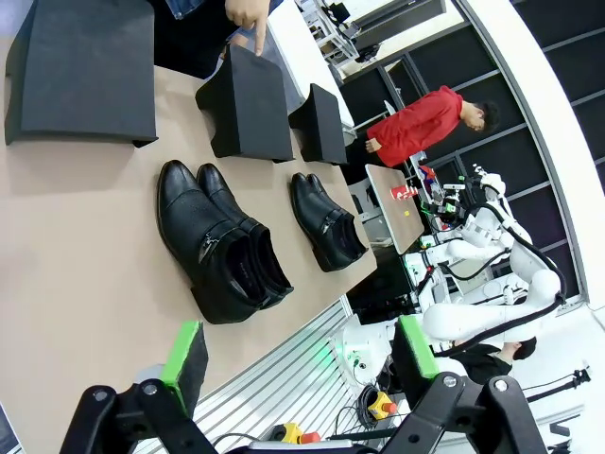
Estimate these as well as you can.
<question>What depth does the camera see the surface at 293,199 at? Round it.</question>
<answer>Maybe 0.87 m.</answer>
<question>distance the surface at 126,298 and the surface at 129,283
Round it.</question>
<answer>My estimate is 0.02 m.</answer>
<question>Estimate the camera's range to the surface at 129,283. Round it.</question>
<answer>The depth is 0.42 m.</answer>
<question>Estimate how far from the lens the surface at 509,396 is. Round it.</question>
<answer>0.08 m from the camera.</answer>
